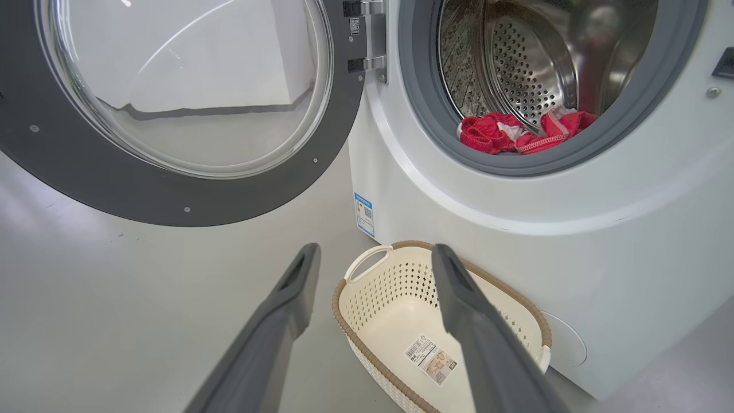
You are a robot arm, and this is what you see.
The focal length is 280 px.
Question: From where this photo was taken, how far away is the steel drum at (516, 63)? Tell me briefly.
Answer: Approximately 61.2 centimeters.

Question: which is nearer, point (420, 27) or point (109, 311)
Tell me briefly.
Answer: Point (420, 27), by the look of it.

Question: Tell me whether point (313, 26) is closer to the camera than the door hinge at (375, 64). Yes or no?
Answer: Yes

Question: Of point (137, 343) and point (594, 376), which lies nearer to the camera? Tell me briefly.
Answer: Pretty sure it's point (594, 376).

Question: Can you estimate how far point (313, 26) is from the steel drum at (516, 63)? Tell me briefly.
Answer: Approximately 47.3 centimeters.

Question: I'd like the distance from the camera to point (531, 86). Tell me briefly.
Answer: 61.7 centimeters, roughly.

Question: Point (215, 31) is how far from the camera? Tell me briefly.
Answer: Close to 34.3 centimeters.

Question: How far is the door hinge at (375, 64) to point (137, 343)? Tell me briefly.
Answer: Somewhere around 66.6 centimeters.

